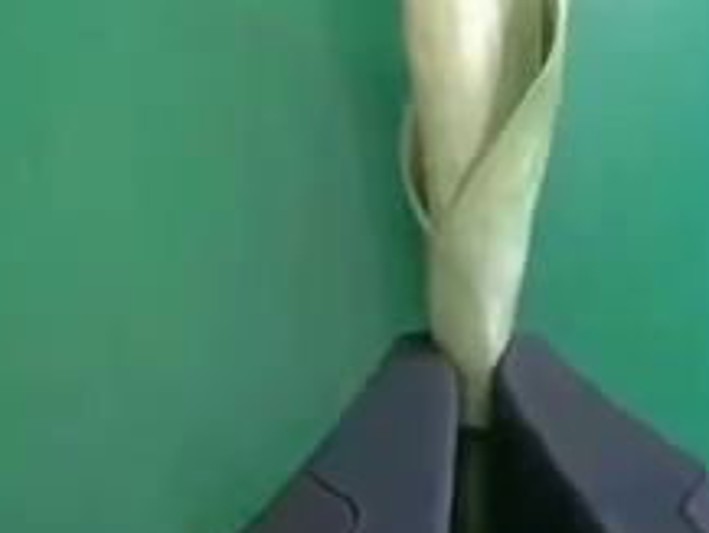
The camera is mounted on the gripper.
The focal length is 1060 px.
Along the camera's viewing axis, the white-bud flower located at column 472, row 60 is 10.9 centimetres out.
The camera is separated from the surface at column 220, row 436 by 11.1 centimetres.
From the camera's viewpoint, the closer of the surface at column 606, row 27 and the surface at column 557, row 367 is the surface at column 557, row 367.
